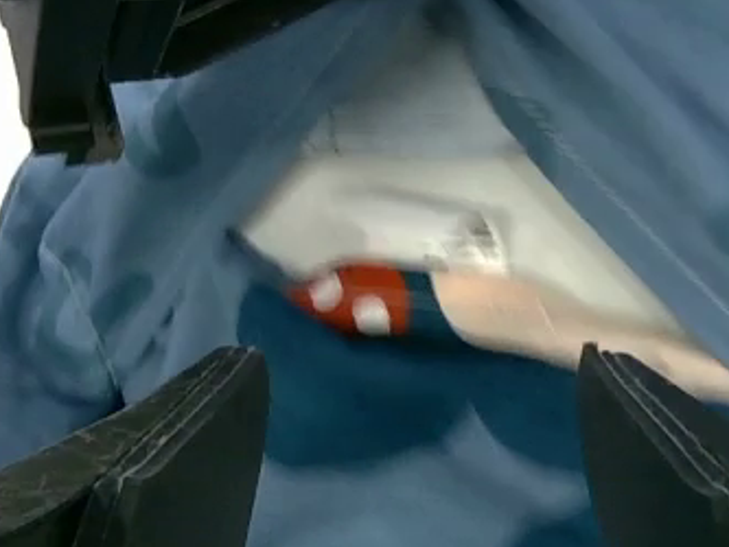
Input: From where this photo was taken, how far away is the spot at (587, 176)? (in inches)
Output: 7.4
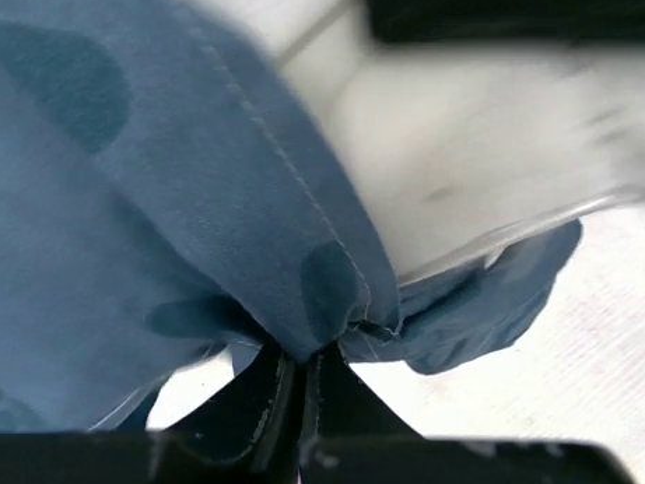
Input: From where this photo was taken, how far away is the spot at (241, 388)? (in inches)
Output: 3.8
